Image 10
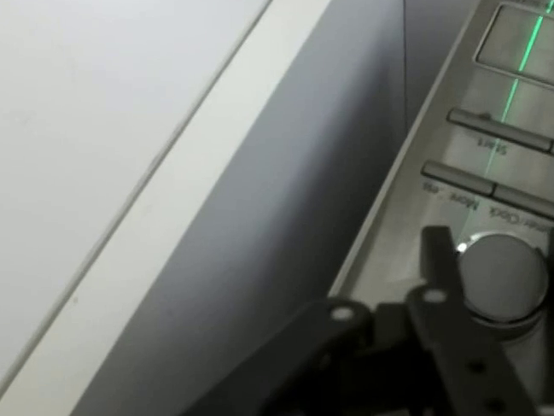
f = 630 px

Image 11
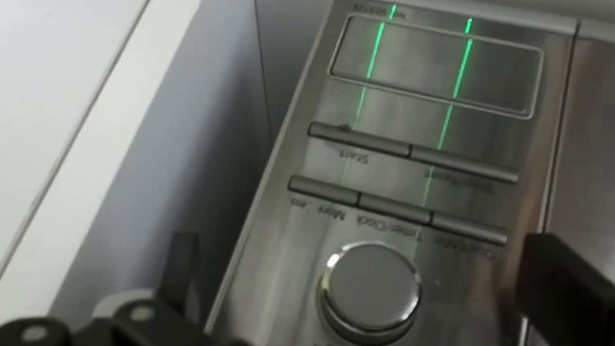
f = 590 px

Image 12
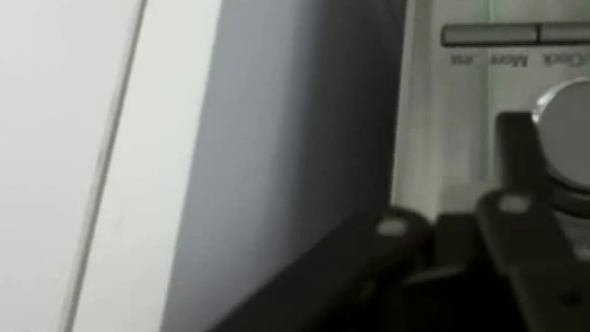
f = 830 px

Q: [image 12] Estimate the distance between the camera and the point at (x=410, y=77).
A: 19.8 cm
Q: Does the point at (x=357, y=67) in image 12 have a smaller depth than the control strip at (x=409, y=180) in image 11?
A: no
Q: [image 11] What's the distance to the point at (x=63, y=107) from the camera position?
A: 20.1 cm
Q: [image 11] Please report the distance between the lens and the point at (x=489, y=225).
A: 19.3 cm
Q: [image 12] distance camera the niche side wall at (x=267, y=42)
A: 23.6 cm
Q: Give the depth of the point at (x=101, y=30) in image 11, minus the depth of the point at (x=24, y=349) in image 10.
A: 3.6 cm
